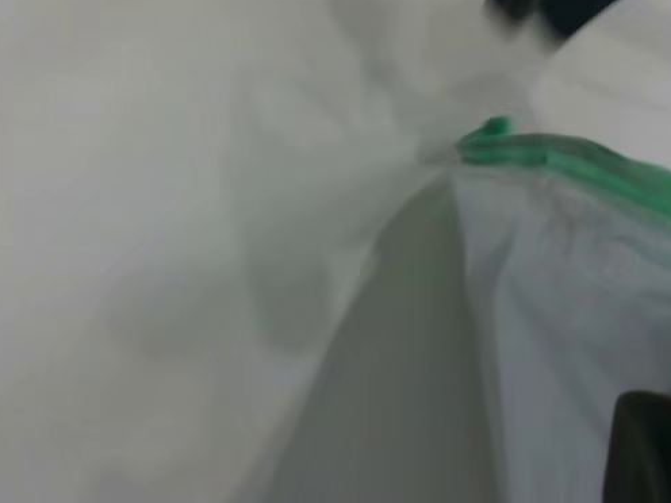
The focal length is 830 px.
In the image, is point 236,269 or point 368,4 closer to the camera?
point 236,269

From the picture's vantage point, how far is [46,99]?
1.080 feet

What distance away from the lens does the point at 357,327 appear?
313 millimetres

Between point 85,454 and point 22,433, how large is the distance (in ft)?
0.06

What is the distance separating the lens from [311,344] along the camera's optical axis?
0.30m

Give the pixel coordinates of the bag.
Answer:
(576, 337)

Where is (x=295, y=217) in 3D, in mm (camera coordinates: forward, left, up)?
(336, 16, 14)

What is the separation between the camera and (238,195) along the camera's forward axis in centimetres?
33.4

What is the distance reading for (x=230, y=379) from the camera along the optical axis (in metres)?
0.28

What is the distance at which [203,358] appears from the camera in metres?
0.28

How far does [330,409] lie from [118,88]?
16.0 cm

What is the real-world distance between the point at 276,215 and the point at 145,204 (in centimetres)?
5.1

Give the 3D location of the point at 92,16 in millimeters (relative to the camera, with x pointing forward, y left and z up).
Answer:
(365, 104, 101)

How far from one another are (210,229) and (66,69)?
9.1cm

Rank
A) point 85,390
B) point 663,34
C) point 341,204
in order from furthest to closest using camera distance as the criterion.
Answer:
point 663,34, point 341,204, point 85,390

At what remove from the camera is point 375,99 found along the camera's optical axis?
39.6 cm

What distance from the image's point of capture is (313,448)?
279 mm

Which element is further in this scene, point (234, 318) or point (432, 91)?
point (432, 91)
